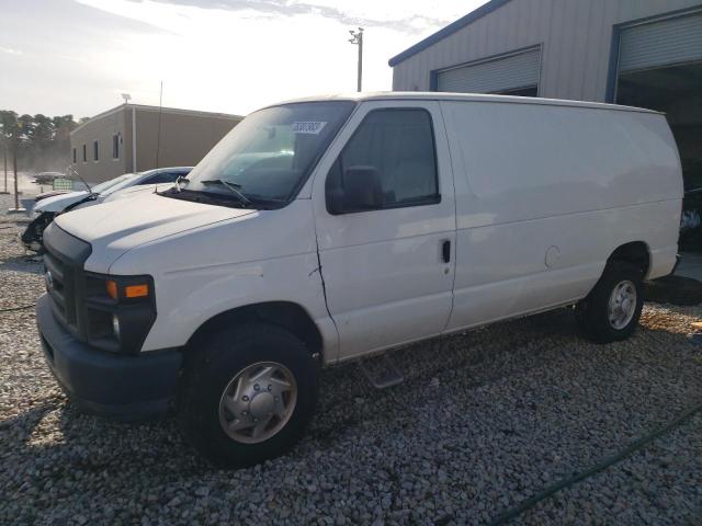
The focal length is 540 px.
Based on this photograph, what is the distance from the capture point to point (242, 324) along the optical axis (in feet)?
10.2

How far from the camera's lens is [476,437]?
11.5 ft

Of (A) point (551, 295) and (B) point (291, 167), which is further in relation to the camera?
(A) point (551, 295)

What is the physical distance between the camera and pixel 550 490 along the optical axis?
2953mm

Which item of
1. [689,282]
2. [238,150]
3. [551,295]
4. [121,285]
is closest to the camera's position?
[121,285]

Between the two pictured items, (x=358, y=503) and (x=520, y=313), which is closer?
(x=358, y=503)

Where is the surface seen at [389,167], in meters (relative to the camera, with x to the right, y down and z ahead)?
(0.26, -0.63, 3.55)

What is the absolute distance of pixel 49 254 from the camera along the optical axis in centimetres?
341

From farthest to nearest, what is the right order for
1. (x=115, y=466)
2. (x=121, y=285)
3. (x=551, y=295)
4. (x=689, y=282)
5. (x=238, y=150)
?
(x=689, y=282) > (x=551, y=295) > (x=238, y=150) > (x=115, y=466) > (x=121, y=285)

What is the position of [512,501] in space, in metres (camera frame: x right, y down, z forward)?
(0.87, 1.28, 2.89)

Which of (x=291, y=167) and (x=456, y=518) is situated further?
(x=291, y=167)

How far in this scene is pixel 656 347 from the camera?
5.19m

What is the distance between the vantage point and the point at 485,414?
3816 mm

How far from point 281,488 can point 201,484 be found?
1.45 feet

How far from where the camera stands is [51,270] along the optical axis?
334 centimetres

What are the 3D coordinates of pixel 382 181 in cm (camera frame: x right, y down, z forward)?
(20, -53, 350)

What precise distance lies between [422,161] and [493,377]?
1.93m

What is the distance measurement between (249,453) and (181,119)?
22552mm

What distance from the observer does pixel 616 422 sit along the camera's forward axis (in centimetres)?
373

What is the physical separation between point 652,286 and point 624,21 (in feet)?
14.6

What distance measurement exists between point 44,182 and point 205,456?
177 feet

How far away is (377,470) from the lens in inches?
124

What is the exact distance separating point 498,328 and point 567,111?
228cm
